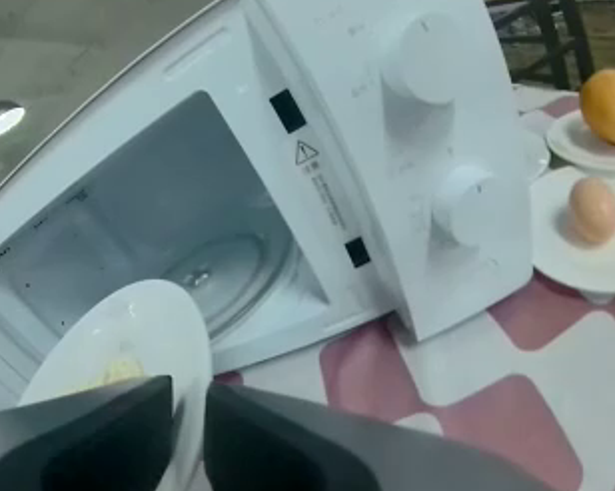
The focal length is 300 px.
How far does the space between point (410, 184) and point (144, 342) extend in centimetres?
15.9

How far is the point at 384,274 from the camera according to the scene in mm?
207

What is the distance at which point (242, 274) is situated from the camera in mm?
316

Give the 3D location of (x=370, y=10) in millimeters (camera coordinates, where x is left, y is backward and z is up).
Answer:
(-33, -111, 94)

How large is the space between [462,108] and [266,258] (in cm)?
23.0

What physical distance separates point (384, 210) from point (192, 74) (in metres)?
0.12

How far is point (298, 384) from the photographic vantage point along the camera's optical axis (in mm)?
241

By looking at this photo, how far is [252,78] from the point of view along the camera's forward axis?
142mm

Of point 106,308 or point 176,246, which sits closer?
point 106,308

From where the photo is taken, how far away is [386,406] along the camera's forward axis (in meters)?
0.21

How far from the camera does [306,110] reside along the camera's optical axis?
0.15 metres

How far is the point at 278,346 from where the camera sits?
24.6 cm

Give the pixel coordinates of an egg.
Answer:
(594, 212)

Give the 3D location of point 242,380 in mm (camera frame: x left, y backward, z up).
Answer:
(51, -255, -121)

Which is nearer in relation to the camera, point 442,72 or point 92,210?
point 442,72

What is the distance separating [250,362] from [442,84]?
0.23m

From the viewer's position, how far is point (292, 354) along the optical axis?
0.26 metres

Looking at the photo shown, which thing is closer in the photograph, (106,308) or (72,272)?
(106,308)
